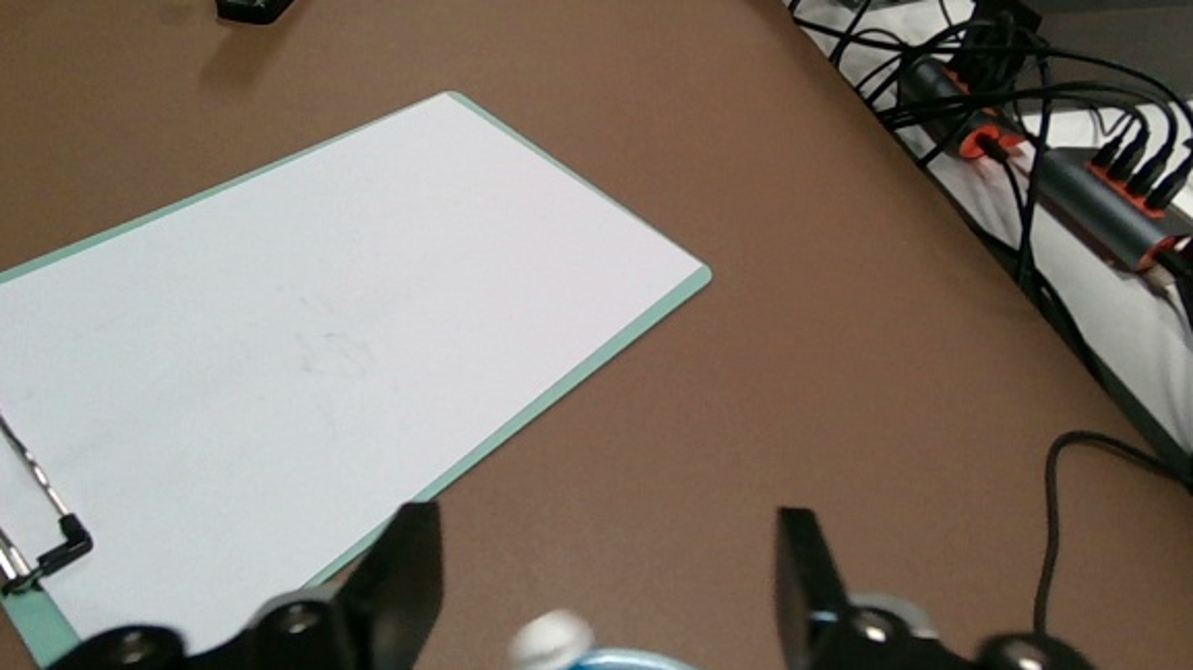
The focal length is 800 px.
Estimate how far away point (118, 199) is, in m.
0.41
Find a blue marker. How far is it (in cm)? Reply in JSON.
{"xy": [548, 650], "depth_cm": 19.0}
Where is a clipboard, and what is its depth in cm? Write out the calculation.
Position in the image: (282, 356)
Endpoints: (54, 481), (659, 234)
Span in pixels = sqrt((659 - 54)^2 + (481 - 234)^2) = 653 px
True span ≈ 28.5 cm
Distance from the camera = focal length * true span / span in pixels = 800 * 28.5 / 653 = 34.9 cm
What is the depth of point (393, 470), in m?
0.32
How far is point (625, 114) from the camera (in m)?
0.53
